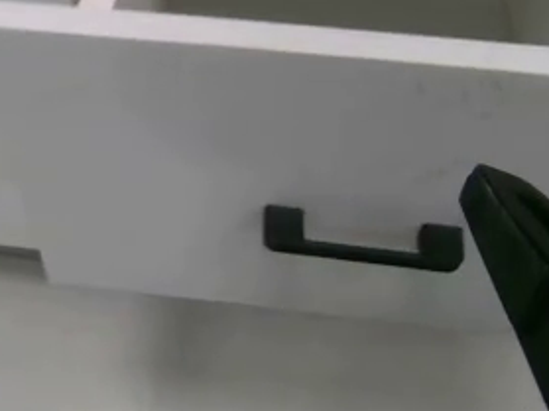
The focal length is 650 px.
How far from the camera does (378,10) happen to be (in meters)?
0.578

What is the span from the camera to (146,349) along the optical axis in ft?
2.525

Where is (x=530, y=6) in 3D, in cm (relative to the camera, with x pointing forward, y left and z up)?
(54.3, -19.9, 15.7)

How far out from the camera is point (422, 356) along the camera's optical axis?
79.1 cm

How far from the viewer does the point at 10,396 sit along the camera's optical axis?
2.372 feet

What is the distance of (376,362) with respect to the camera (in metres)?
0.782

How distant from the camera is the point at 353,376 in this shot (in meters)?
0.766

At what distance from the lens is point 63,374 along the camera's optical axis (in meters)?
0.746

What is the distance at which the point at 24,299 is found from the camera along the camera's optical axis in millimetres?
792

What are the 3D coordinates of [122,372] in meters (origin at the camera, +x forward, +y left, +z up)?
(0.751, 0.185, -0.204)

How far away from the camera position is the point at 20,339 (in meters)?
0.763
